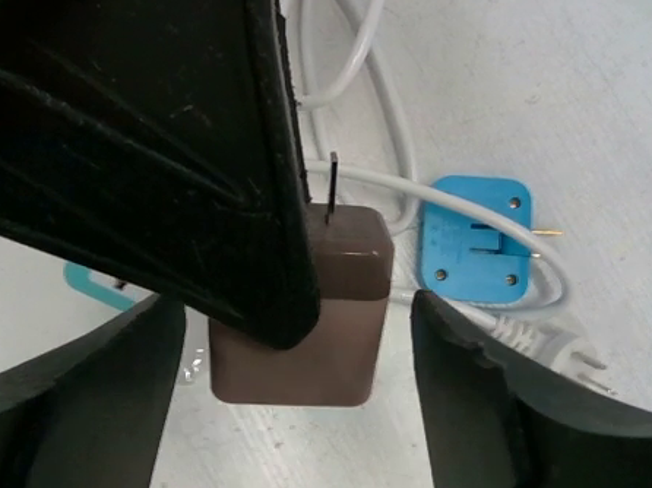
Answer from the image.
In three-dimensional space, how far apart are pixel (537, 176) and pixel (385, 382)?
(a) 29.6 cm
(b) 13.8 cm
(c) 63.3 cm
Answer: b
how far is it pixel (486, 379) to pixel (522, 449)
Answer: 1.7 cm
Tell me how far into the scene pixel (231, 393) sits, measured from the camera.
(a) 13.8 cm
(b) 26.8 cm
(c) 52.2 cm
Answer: a
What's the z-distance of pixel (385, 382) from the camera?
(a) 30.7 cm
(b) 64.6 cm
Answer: a
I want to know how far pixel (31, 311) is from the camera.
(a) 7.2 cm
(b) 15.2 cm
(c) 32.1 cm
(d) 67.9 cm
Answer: c
